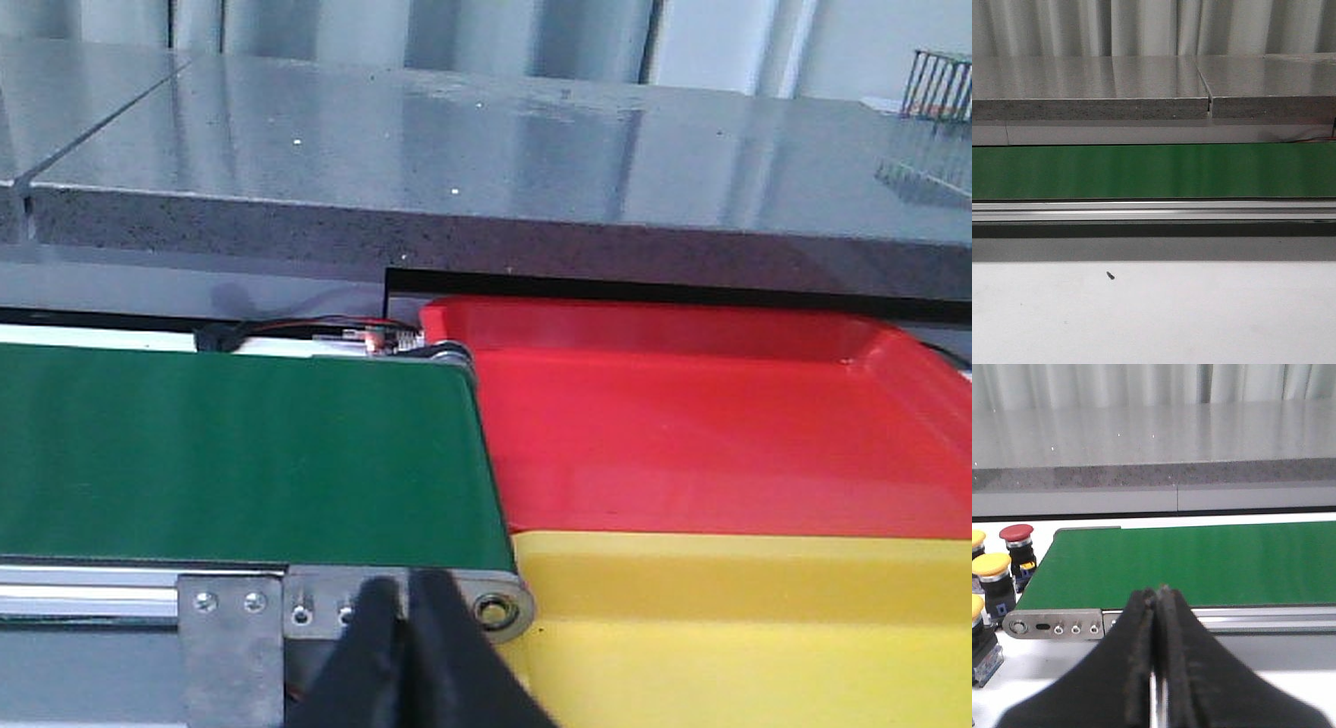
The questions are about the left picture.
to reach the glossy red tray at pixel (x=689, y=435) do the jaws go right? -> yes
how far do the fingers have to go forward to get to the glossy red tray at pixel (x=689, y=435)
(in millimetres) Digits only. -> 377
